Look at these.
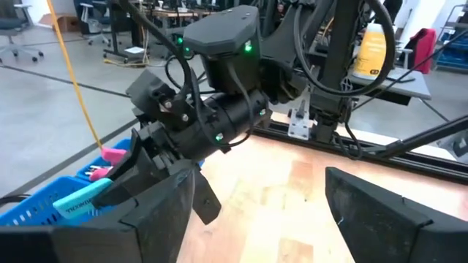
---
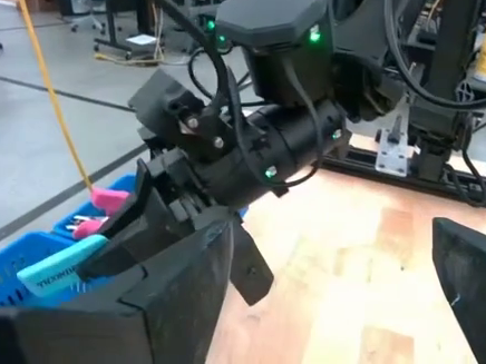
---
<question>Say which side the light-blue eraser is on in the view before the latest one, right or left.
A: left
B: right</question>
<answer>A: left</answer>
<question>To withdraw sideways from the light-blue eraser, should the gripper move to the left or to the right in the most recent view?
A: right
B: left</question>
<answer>A: right</answer>
